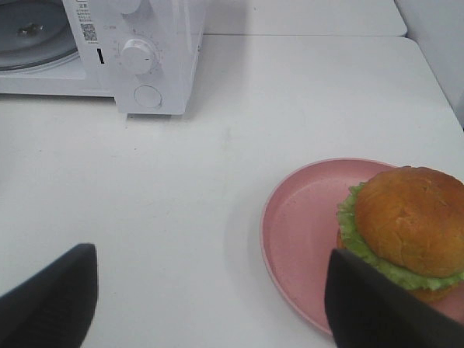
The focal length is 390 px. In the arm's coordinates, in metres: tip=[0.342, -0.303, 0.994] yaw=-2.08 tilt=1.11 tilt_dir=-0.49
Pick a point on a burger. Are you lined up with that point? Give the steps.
Burger: at (409, 220)
Where the gripper would land if lowered straight down: below the image
Error right in the image ~ 0.131 m
Error up in the image ~ 0.096 m
Image right, in the arm's axes = (cos(yaw), sin(yaw)) = (cos(-2.08), sin(-2.08)) = (-0.487, -0.873)
Image up, in the arm's axes = (-sin(yaw), cos(yaw)) = (0.873, -0.487)
Move = error right * image right + error up * image up = 0.131 * (-0.487, -0.873) + 0.096 * (0.873, -0.487) = (0.020, -0.161) m
Goal = tip + move = (0.342, -0.303) + (0.020, -0.161) = (0.362, -0.464) m
Distance to move = sqrt(0.020**2 + (-0.161)**2) = 0.162 m
Lined up (within 0.02 m)? 0.162 >= 0.02, so no
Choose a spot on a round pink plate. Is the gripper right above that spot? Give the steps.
Round pink plate: at (294, 225)
Where the gripper would land if lowered straight down: below the image
Error right in the image ~ 0.079 m
Error up in the image ~ 0.170 m
Image right, in the arm's axes = (cos(yaw), sin(yaw)) = (cos(-2.08), sin(-2.08)) = (-0.487, -0.873)
Image up, in the arm's axes = (-sin(yaw), cos(yaw)) = (0.873, -0.487)
Move = error right * image right + error up * image up = 0.079 * (-0.487, -0.873) + 0.170 * (0.873, -0.487) = (0.110, -0.152) m
Goal = tip + move = (0.342, -0.303) + (0.110, -0.152) = (0.452, -0.455) m
Distance to move = sqrt(0.110**2 + (-0.152)**2) = 0.188 m
Lined up (within 0.02 m)? 0.188 >= 0.02, so no
